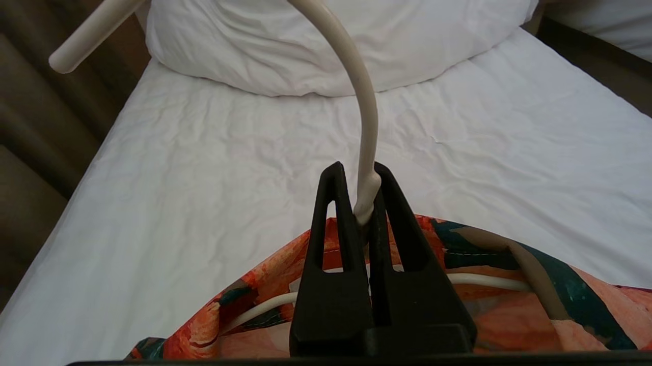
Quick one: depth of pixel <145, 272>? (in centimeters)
51.5 centimeters

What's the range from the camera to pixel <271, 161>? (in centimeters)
67.7 centimeters

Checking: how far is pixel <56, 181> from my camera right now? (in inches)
47.0 inches

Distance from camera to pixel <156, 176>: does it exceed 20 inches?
yes

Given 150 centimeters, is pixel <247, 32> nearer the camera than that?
yes

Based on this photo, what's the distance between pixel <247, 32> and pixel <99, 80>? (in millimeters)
1155 millimeters

